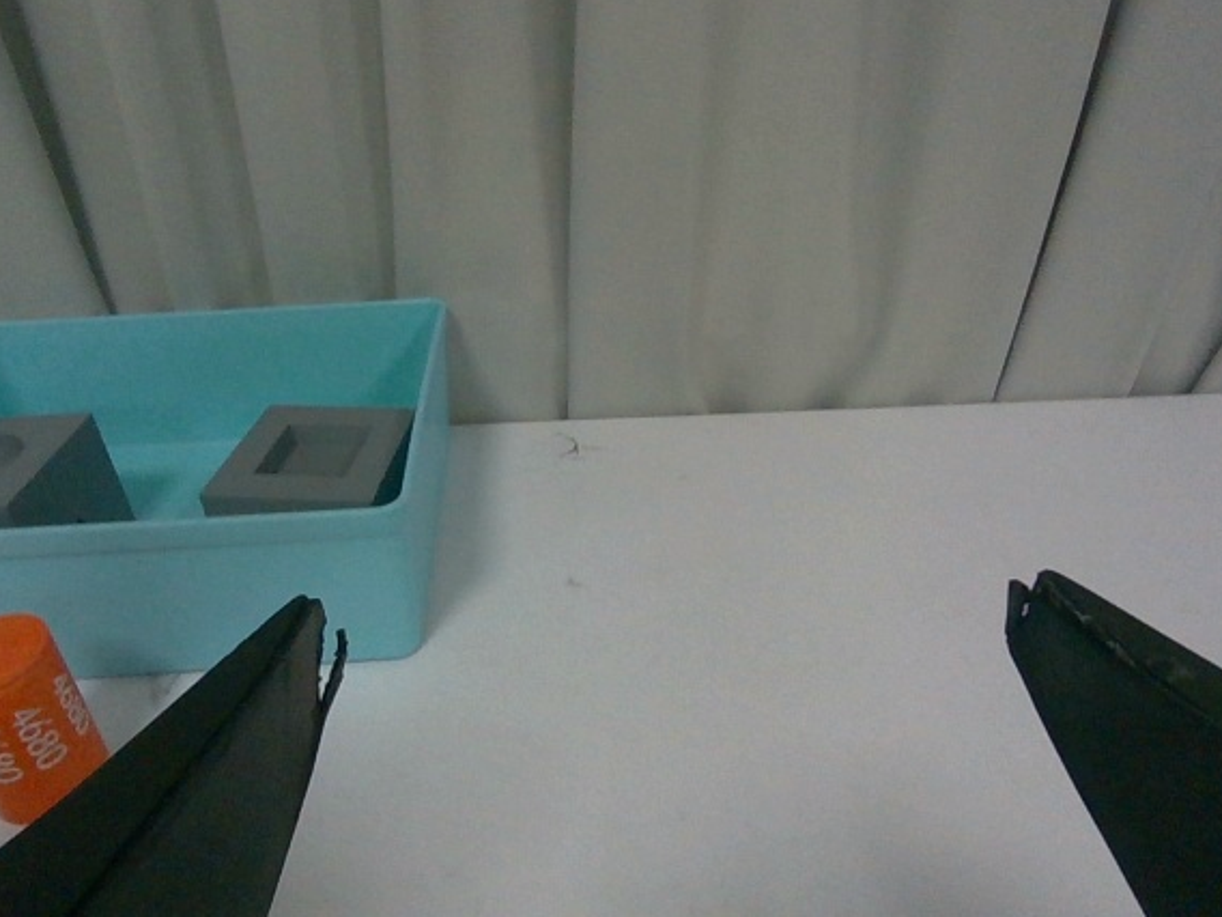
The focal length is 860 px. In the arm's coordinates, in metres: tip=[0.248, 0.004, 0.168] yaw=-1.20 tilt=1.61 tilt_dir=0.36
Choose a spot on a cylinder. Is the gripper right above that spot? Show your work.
Cylinder: at (18, 715)
Where the gripper would land: below the image
Gap right in the image ≈ -0.230 m
Gap up in the image ≈ 0.161 m
Image right, in the arm's axes = (cos(yaw), sin(yaw)) = (cos(-1.20), sin(-1.20)) = (0.362, -0.932)
Image up, in the arm's axes = (-sin(yaw), cos(yaw)) = (0.932, 0.362)
Move = gap right × image right + gap up × image up = -0.230 × (0.362, -0.932) + 0.161 × (0.932, 0.362) = (0.067, 0.273) m
New position = tip + move = (0.248, 0.004) + (0.067, 0.273) = (0.315, 0.277) m
Distance to move = √(0.067² + 0.273²) = 0.281 m
Lined up (within 0.02 m)? 0.281 ≥ 0.02, so no
